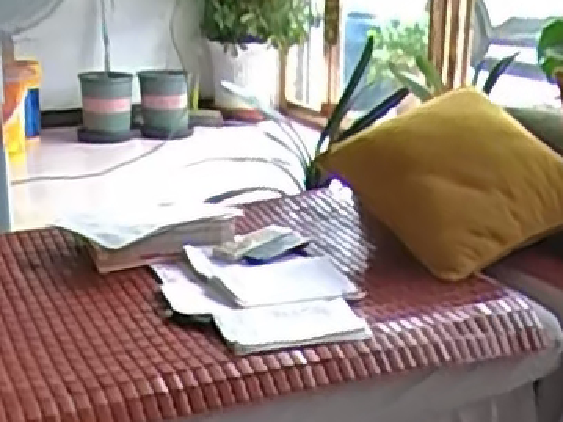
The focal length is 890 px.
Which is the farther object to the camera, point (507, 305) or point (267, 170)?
point (267, 170)

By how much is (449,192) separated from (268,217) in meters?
0.369

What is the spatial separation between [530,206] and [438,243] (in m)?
0.196

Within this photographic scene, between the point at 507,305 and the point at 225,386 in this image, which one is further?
the point at 507,305

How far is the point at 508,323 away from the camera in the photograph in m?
1.277

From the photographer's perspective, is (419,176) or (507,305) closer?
(507,305)

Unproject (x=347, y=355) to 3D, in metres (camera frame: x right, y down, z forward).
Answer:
(0.086, 0.188, 1.154)

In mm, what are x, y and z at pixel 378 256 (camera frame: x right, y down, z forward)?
(156, 73, 1428)

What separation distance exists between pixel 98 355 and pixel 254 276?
1.032ft

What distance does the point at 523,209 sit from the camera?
1474 millimetres

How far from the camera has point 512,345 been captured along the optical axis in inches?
49.73

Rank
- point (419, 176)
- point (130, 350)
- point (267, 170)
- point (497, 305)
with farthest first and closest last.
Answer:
point (267, 170) → point (419, 176) → point (497, 305) → point (130, 350)

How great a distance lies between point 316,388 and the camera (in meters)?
1.124

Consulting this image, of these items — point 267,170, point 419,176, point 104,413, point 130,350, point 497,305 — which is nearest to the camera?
point 104,413

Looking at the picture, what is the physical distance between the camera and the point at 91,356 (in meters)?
1.155

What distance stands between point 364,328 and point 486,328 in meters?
0.190

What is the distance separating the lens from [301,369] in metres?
1.124

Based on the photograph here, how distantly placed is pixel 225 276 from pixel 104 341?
249 millimetres

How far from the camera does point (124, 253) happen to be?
1416mm

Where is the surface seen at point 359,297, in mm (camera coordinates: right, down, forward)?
(119, 131, 1349)

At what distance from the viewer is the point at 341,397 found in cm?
113.0

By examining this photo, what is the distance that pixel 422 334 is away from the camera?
1231mm

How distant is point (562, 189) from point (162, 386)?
796 mm
